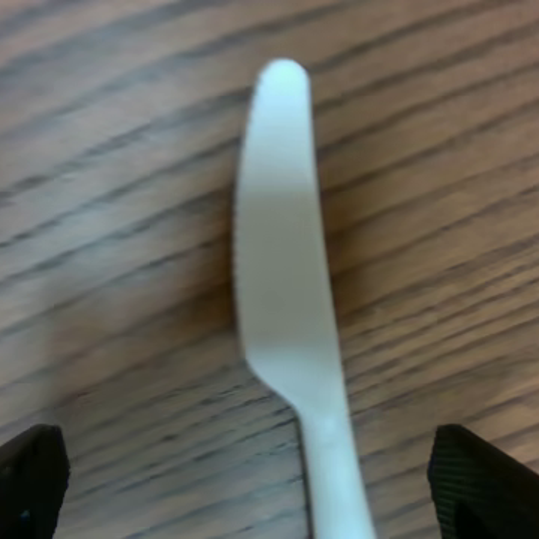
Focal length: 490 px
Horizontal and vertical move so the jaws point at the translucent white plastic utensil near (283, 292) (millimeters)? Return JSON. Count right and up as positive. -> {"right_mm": 10, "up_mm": 16}
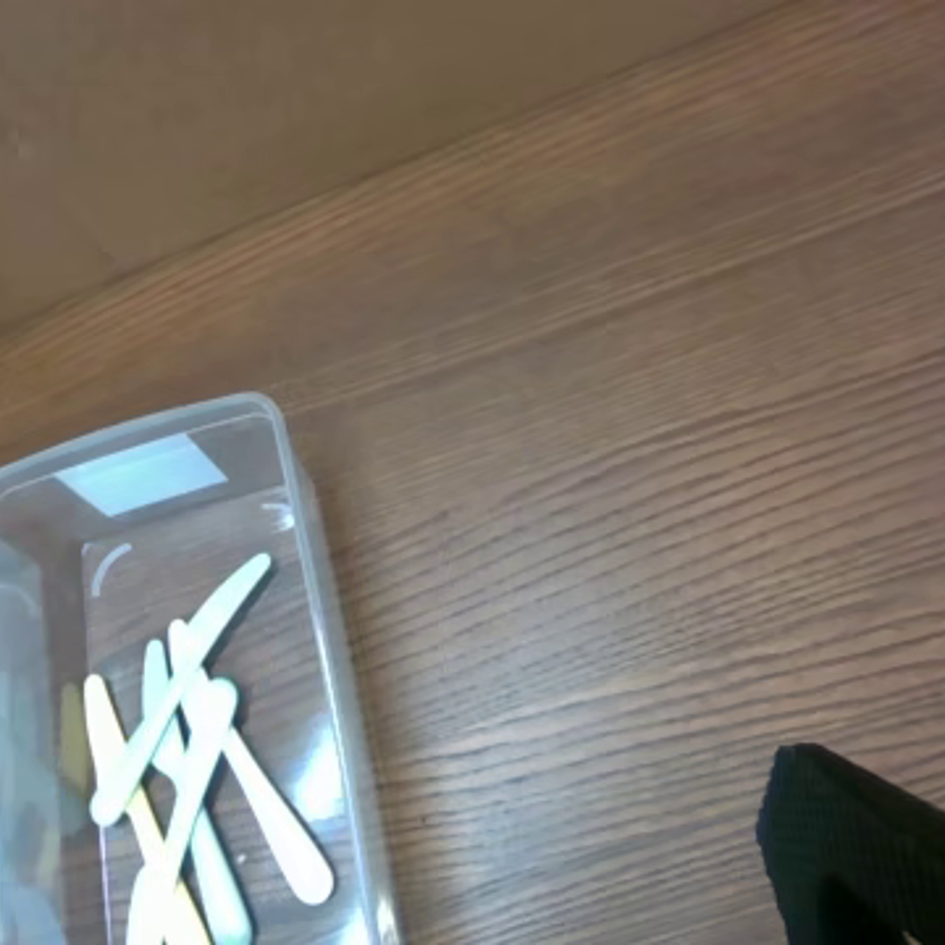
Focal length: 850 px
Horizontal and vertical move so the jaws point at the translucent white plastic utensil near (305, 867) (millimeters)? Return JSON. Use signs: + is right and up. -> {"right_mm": -23, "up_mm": -295}
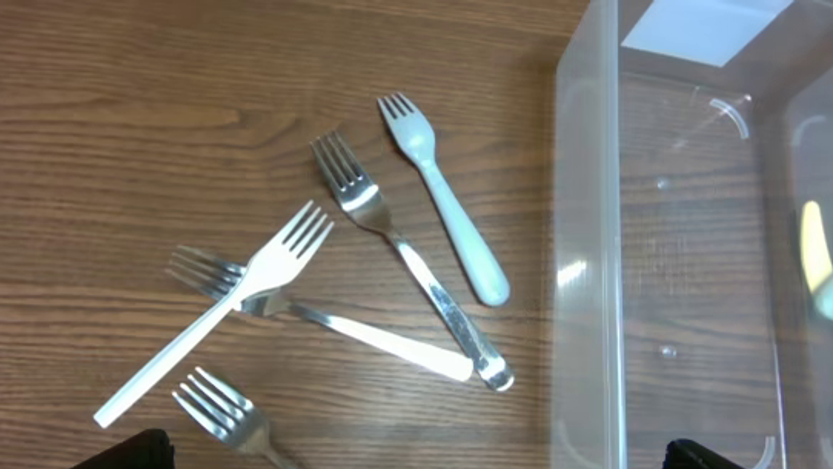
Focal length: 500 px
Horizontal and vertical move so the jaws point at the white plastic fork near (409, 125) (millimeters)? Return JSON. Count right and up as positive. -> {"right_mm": -7, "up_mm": 18}
